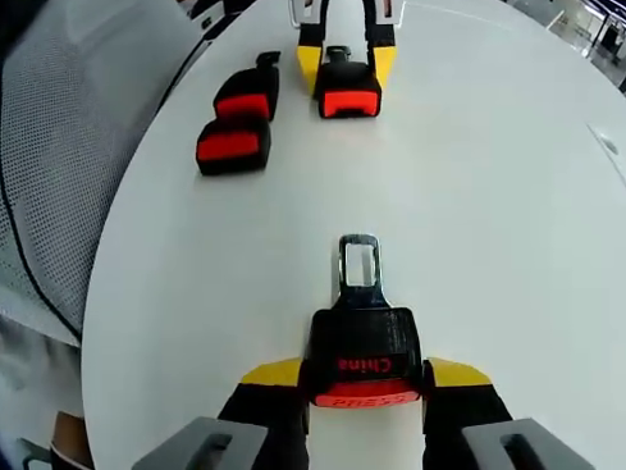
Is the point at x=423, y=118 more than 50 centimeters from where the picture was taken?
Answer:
no
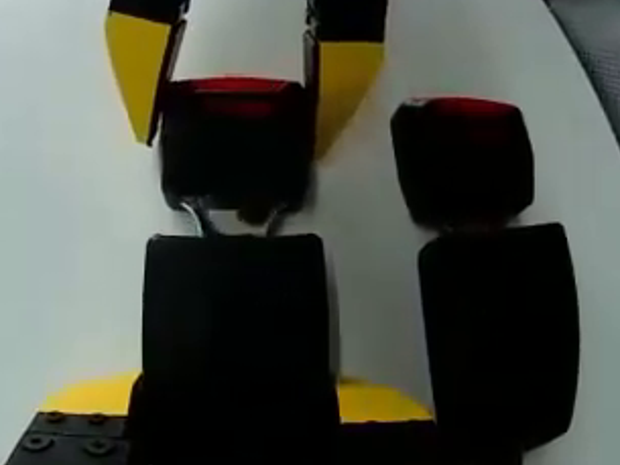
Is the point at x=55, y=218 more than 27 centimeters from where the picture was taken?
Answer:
no
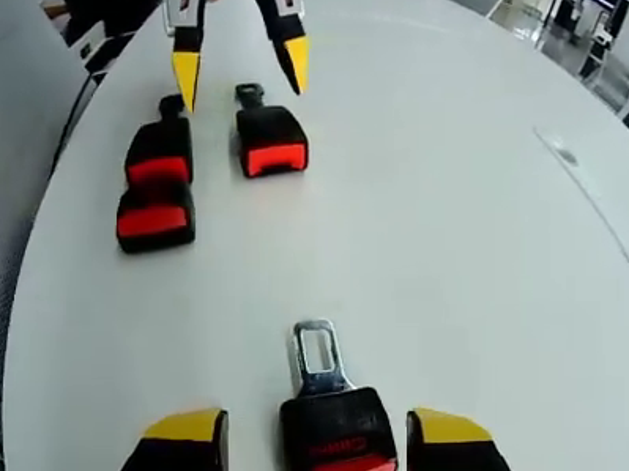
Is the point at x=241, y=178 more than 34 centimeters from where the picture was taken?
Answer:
no
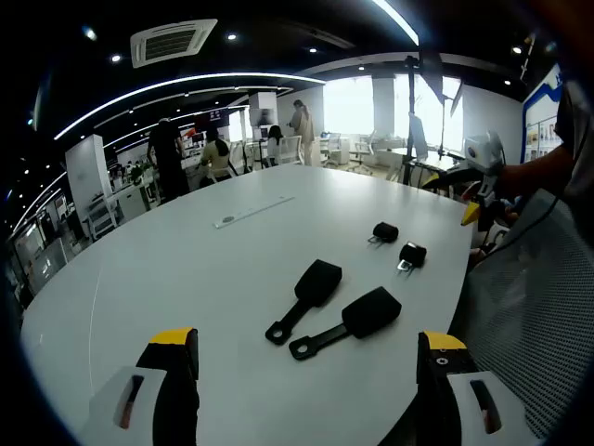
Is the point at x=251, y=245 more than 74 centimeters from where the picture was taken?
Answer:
no
